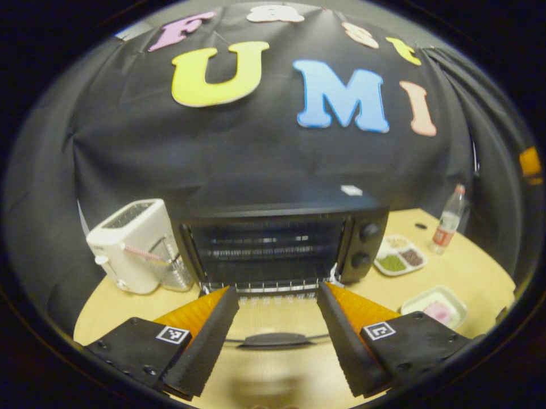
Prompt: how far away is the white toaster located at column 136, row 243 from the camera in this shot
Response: 11.0 inches.

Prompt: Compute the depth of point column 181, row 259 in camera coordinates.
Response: 12.2 inches.

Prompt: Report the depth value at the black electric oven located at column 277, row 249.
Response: 15.5 inches.

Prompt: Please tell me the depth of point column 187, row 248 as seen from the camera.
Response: 10.7 inches.

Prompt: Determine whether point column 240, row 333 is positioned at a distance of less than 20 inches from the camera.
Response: Yes.

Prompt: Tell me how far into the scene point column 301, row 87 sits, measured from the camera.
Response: 18.4 inches.

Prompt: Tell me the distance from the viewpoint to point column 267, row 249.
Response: 15.5 inches.

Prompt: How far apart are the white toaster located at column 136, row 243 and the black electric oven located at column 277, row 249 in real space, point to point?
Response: 12.1 inches.

